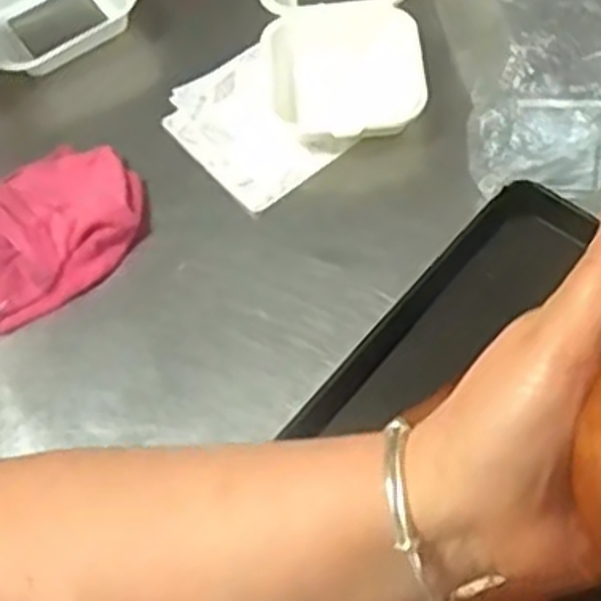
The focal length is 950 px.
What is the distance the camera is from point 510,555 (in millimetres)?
298

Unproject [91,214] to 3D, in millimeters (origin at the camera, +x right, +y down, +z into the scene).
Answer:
(-168, -71, 795)

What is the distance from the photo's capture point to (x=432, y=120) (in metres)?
0.811

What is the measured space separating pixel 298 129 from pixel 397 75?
0.323ft

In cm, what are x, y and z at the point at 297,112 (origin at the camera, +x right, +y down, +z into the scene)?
(-0.3, -16.4, 82.7)

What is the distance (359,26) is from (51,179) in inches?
11.69

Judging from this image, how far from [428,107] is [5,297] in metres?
0.376

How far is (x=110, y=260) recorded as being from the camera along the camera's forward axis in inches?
32.26

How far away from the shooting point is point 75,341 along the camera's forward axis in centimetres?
80.7

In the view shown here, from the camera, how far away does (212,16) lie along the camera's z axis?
3.096ft

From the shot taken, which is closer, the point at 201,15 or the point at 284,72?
the point at 284,72

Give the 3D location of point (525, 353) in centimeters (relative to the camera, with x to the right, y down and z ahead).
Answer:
(7.1, 1.7, 30.0)

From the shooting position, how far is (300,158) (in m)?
0.822

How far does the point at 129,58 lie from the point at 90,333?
288 mm

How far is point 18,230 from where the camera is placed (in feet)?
2.568

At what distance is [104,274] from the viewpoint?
81.9cm

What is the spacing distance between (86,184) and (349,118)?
0.223 metres

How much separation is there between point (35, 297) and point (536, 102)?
44.0 cm

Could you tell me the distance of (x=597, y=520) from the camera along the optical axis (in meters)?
0.276

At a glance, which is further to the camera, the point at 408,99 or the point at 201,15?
the point at 201,15

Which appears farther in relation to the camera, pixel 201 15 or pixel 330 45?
pixel 201 15
